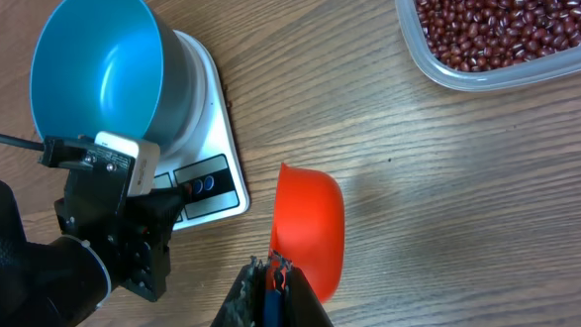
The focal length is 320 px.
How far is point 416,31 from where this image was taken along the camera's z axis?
21.4 centimetres

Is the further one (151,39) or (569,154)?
(151,39)

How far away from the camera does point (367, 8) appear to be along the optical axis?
0.975 feet

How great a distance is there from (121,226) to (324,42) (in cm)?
23.9

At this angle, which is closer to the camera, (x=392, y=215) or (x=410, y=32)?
(x=410, y=32)

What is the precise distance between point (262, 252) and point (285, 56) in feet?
0.652

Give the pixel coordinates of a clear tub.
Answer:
[462,79]

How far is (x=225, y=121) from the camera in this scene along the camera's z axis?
0.324 metres

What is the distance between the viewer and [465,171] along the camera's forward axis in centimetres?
26.6

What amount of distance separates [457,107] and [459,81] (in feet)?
0.231

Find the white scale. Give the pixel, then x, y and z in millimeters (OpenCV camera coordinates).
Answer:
(210,137), at (-82, -27, 325)

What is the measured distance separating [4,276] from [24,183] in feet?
1.326

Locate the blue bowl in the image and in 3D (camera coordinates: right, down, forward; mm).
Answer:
[96, 67], at (-210, -103, 340)

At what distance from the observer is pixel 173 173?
1.120ft

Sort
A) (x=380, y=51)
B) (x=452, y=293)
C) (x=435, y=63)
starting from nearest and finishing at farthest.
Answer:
(x=435, y=63), (x=452, y=293), (x=380, y=51)

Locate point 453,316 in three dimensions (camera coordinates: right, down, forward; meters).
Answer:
(0.134, 0.126, 0.265)

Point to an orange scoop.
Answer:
(309,225)

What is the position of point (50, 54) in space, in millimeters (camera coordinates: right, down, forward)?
(-236, -107, 307)

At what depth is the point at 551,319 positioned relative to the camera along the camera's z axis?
0.799ft

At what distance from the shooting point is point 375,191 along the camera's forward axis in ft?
0.952

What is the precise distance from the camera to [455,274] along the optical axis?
0.872 feet
